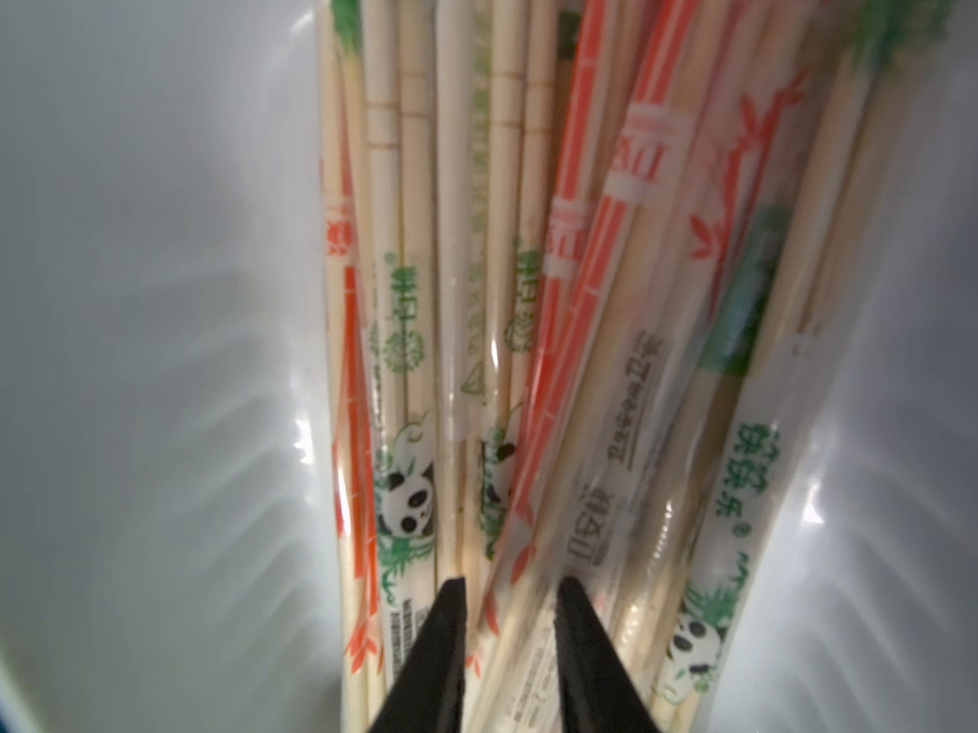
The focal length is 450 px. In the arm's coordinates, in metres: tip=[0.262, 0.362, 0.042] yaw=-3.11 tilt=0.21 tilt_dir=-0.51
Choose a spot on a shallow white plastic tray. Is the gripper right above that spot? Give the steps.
Shallow white plastic tray: at (98, 429)
Where the gripper would land: (501, 619)
Gap right in the picture ≈ -0.066 m
Gap up in the picture ≈ 0.044 m
Picture right, in the arm's axes = (cos(yaw), sin(yaw)) = (cos(-3.11), sin(-3.11)) = (-1.000, -0.032)
Picture up, in the arm's axes = (-sin(yaw), cos(yaw)) = (0.032, -1.000)
Move = gap right * picture right + gap up * picture up = -0.066 * (-1.000, -0.032) + 0.044 * (0.032, -1.000) = (0.067, -0.042) m
Goal = tip + move = (0.262, 0.362) + (0.067, -0.042) = (0.329, 0.320) m
Distance to move = sqrt(0.067^2 + (-0.042)^2) = 0.079 m
Lined up (within 0.02 m)? 0.079 >= 0.02, so no
